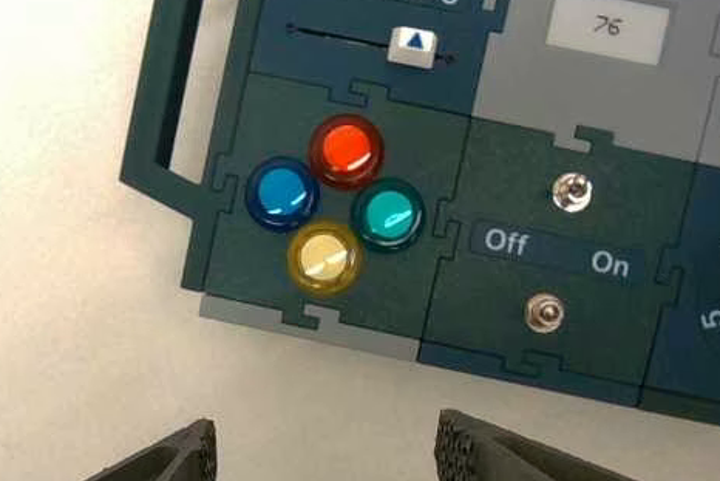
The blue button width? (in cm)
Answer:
2.8 centimeters.
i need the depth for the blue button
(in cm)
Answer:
28.3 centimeters.
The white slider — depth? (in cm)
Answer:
27.1 centimeters.
